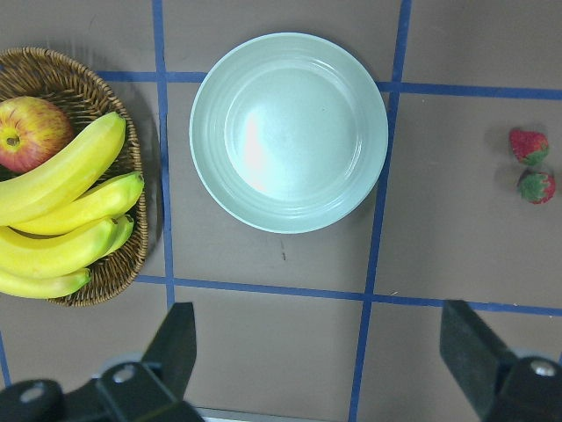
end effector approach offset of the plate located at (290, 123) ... 0.281 m.
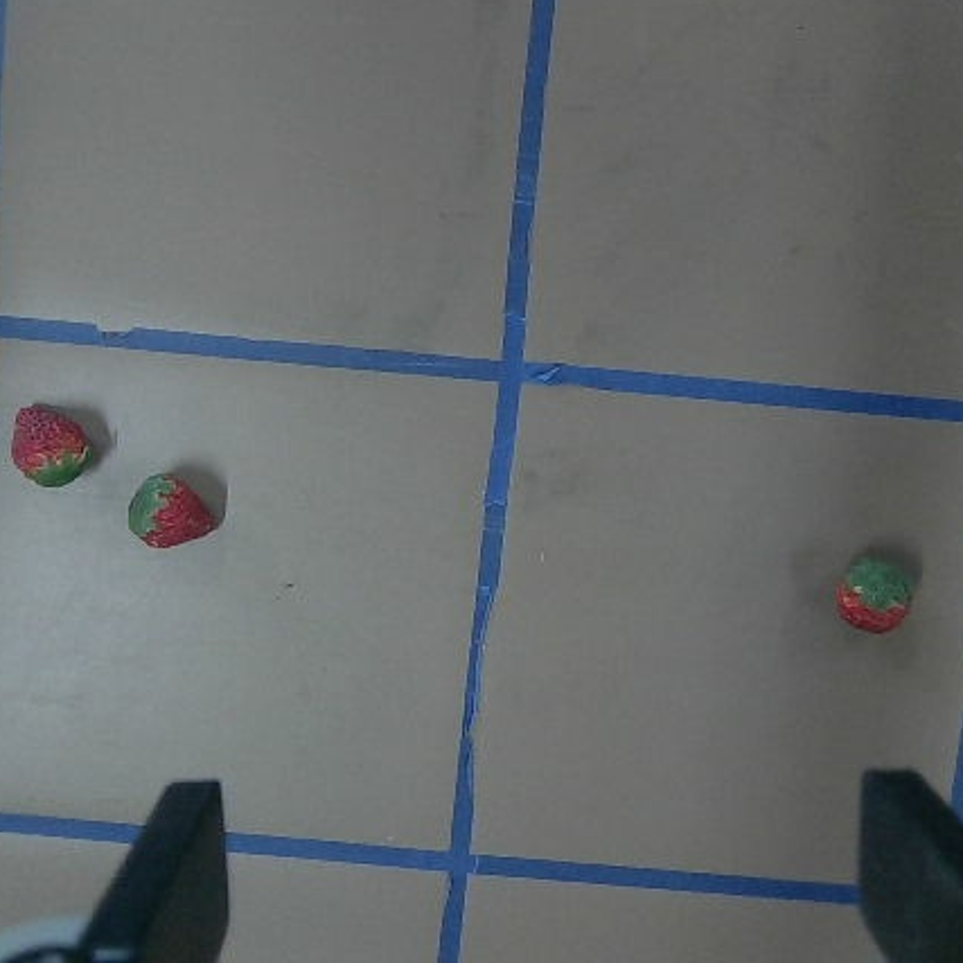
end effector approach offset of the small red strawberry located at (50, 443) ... 0.300 m.
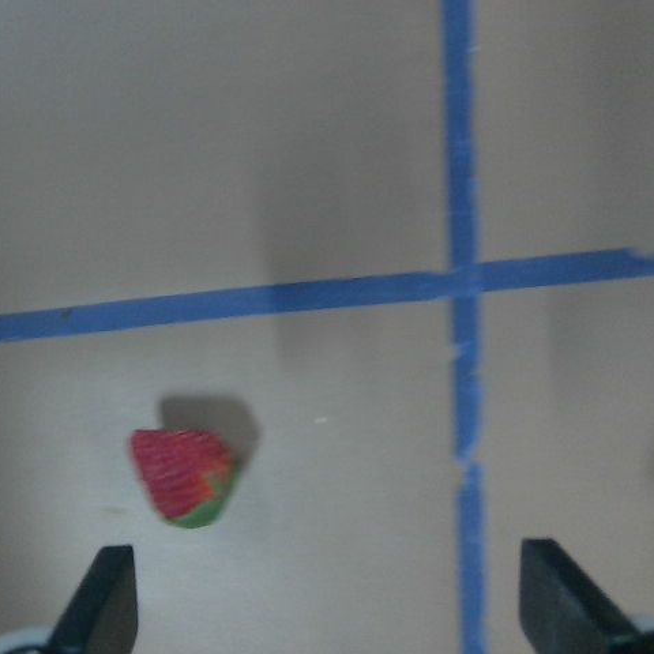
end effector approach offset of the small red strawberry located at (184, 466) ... 0.053 m.
